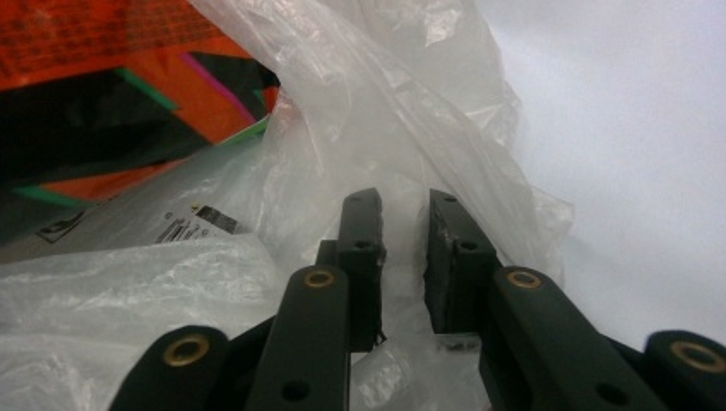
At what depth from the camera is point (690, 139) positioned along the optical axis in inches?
5.26

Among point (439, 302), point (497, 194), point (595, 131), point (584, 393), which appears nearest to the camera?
point (584, 393)

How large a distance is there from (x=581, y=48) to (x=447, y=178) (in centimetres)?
9.4

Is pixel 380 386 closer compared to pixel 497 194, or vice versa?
pixel 380 386

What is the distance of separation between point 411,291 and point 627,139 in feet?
0.340

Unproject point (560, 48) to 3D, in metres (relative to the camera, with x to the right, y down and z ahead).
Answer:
(0.080, -0.063, 0.149)

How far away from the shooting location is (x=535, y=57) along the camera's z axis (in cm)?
14.8

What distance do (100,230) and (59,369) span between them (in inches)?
1.36

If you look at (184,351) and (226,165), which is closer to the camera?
(184,351)

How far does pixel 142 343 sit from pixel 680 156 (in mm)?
180

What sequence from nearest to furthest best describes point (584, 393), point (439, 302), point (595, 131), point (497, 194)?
point (584, 393), point (439, 302), point (497, 194), point (595, 131)

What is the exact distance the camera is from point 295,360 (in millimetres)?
52

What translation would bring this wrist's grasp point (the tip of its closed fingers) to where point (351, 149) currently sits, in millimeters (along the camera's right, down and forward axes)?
(-12, -24, 4)

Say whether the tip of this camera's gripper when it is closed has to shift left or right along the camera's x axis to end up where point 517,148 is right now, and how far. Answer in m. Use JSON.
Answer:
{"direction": "right", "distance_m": 0.044}

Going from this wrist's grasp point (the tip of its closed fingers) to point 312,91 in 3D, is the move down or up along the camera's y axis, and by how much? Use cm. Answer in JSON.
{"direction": "up", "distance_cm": 4.3}

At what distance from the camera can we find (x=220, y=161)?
11.6cm

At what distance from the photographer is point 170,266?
3.87 inches

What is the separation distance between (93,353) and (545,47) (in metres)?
0.182

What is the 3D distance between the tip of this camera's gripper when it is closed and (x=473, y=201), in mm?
25

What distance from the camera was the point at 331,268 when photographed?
0.074 m

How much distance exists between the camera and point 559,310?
62mm

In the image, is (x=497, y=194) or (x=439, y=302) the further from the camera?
(x=497, y=194)

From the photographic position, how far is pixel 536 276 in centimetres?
7.2

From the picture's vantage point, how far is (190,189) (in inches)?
4.37

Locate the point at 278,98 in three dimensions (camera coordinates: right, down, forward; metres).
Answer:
(-0.027, -0.035, 0.122)

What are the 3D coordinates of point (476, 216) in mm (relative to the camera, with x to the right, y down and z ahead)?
(32, 3, 103)

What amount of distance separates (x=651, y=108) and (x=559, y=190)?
0.174 feet
